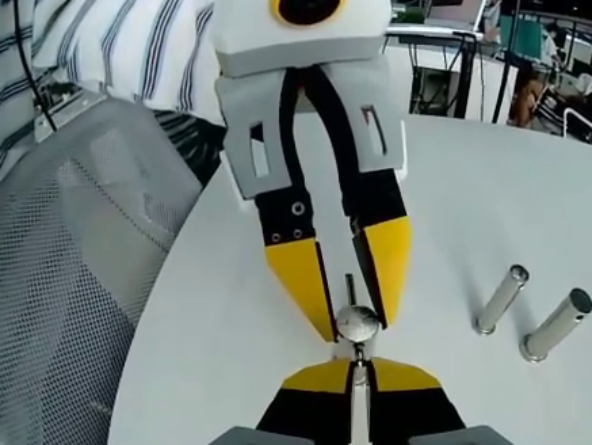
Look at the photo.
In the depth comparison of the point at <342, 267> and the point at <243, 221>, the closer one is the point at <342, 267>.
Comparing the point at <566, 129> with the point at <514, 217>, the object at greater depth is the point at <566, 129>.
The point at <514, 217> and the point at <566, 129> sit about two hundred five centimetres from each other.
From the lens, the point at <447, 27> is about forty-two centimetres away.
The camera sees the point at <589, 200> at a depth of twenty-five centimetres.
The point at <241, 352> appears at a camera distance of eighteen centimetres.
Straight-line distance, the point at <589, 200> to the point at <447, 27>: forty-two centimetres.
